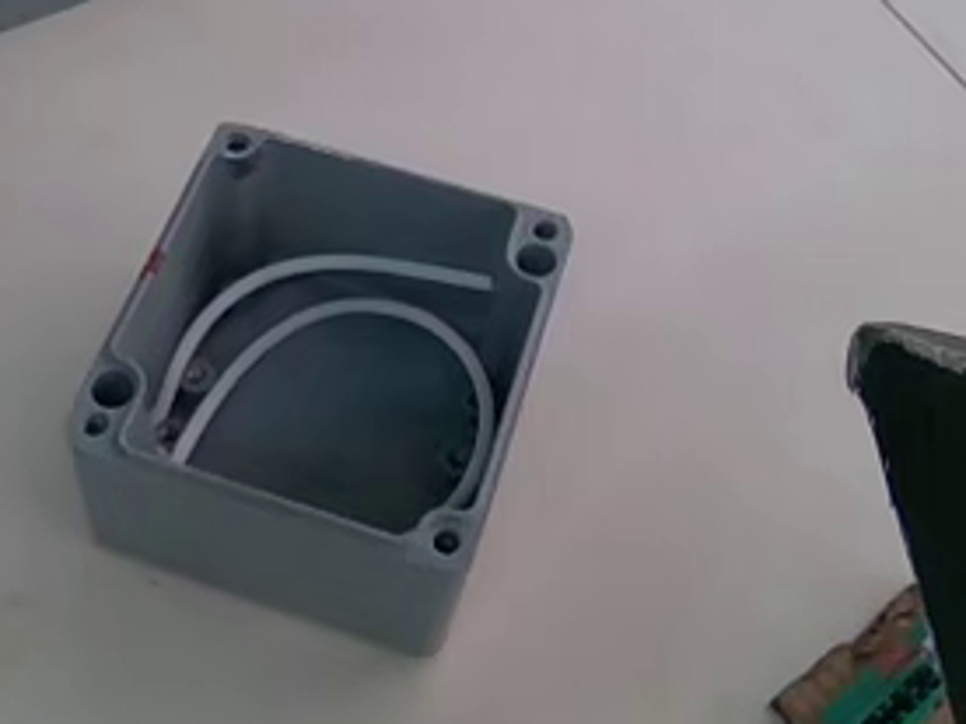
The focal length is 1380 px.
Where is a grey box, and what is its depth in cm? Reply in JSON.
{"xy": [341, 435], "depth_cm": 26.9}
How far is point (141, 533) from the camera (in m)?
0.256
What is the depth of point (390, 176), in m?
0.253
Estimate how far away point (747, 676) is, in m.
0.259
